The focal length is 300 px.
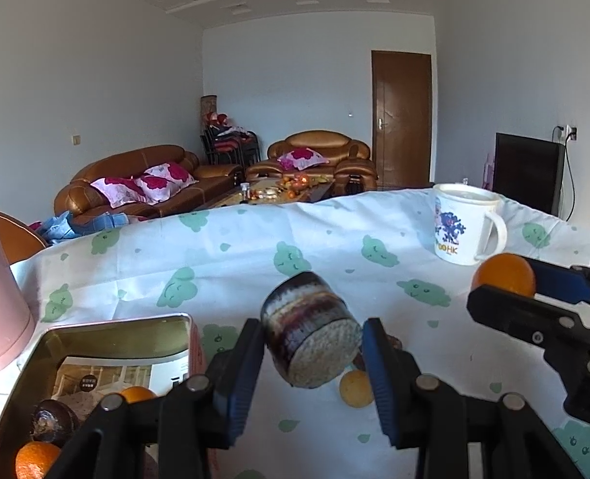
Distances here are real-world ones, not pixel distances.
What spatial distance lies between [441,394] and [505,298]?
6.0 centimetres

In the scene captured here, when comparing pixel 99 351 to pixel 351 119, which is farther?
pixel 351 119

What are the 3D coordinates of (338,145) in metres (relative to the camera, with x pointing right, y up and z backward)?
(0.548, 1.218, -3.690)

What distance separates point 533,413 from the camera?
49 millimetres

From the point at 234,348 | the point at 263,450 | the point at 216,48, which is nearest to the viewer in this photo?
the point at 234,348

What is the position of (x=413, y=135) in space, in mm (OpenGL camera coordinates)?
(1691, 1516, -3873)

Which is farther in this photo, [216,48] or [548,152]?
[216,48]

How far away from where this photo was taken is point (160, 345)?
0.715 feet

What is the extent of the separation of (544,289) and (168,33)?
4.51m

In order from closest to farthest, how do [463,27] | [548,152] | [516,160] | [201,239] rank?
[201,239], [548,152], [516,160], [463,27]

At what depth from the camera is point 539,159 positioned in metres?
1.12

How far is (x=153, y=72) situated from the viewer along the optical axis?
3.01 metres

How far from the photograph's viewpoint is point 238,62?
3.90 metres

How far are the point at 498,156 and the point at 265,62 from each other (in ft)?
11.64

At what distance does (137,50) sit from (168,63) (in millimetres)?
626

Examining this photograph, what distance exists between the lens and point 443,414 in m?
0.06

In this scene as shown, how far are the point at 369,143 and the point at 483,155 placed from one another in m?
1.96

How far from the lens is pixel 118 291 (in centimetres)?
31.6

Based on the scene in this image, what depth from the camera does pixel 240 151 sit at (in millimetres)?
3872

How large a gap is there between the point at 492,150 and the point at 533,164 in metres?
1.07

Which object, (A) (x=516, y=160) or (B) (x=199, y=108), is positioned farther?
(B) (x=199, y=108)

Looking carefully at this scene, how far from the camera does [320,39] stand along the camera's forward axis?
11.757ft

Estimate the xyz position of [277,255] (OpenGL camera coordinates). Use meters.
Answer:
(-0.023, -0.020, -0.389)
